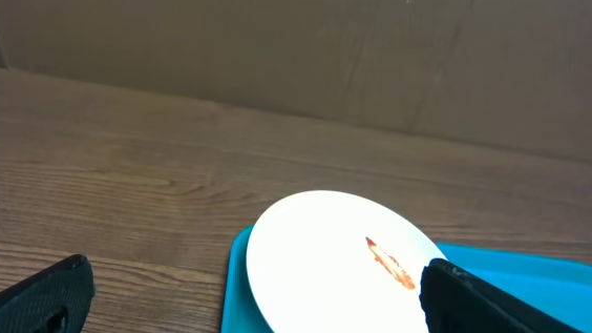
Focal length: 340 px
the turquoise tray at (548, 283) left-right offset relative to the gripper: 11.8 inches right
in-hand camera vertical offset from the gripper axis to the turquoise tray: 7.9 inches down
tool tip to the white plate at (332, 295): 8.8 inches
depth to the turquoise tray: 13.7 inches
